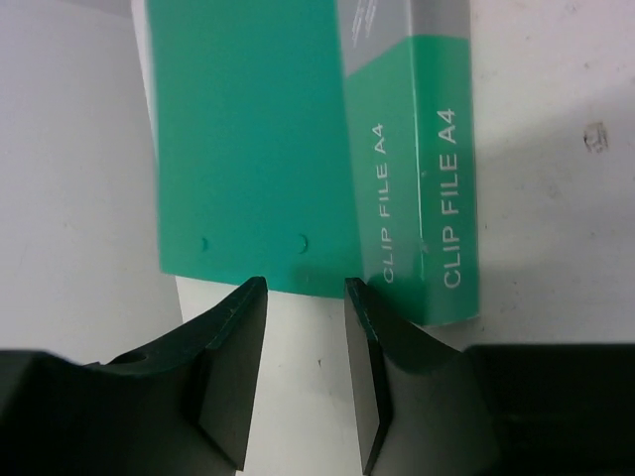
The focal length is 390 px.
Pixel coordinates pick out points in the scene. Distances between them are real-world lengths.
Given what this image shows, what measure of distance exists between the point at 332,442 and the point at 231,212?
0.124 meters

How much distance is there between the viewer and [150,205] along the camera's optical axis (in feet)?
1.430

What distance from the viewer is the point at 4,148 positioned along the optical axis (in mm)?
364

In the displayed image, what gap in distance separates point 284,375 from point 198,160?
0.435ft

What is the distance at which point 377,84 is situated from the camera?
0.117m

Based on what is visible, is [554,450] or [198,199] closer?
[554,450]

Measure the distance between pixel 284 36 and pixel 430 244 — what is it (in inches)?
4.13

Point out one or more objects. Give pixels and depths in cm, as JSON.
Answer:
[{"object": "file", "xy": [259, 148], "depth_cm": 17.7}]

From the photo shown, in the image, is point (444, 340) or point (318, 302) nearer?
point (444, 340)

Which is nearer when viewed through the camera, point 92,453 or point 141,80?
point 92,453

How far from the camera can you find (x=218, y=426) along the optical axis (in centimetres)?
8.2

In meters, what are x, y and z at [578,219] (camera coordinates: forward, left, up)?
(0.096, -0.065, 0.006)

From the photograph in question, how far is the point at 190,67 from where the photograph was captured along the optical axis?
8.79 inches

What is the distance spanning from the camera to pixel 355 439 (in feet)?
0.560

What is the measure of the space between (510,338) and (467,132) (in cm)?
6.1

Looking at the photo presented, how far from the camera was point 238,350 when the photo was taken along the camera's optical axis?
3.97 inches

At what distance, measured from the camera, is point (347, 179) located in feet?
0.454

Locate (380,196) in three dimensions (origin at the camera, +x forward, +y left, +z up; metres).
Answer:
(0.121, -0.019, 0.015)
